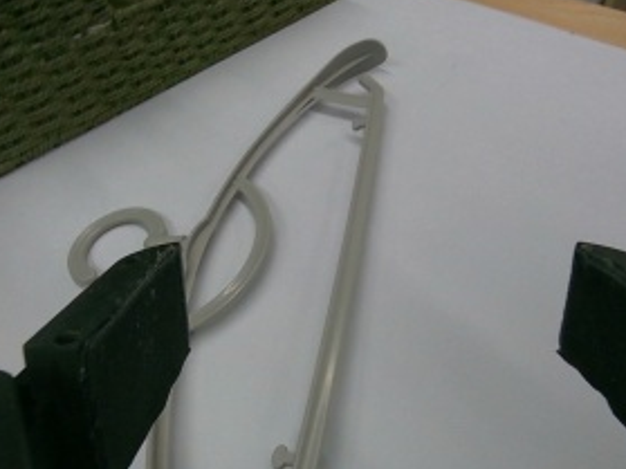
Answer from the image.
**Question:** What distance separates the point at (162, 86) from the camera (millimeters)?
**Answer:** 421 mm

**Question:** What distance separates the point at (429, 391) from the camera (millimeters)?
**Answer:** 224 mm

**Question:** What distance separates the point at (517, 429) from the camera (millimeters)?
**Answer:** 207 mm

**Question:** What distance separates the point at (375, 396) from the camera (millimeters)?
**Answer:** 227 mm

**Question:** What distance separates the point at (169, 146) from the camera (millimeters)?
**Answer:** 374 mm

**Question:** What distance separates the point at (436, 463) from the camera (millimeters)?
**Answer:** 204 mm

